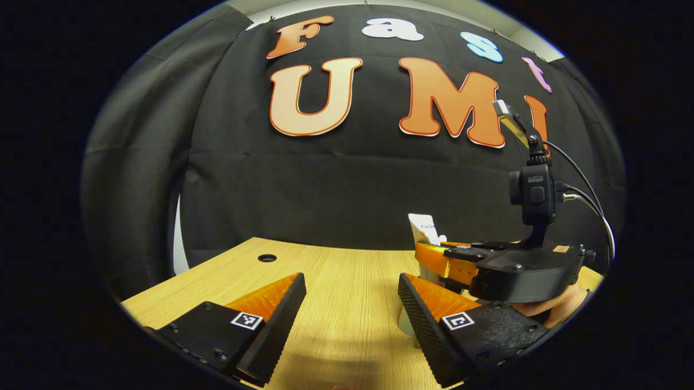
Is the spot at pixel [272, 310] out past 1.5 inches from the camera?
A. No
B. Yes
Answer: B
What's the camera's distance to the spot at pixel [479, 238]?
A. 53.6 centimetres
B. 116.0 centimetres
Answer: A
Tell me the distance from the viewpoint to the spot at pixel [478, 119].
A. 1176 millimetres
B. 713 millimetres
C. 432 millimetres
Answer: C
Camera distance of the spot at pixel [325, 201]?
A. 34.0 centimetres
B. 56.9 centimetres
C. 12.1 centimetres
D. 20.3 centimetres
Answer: B
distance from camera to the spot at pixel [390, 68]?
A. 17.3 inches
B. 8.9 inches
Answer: A
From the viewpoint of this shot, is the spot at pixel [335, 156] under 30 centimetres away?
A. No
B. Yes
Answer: A
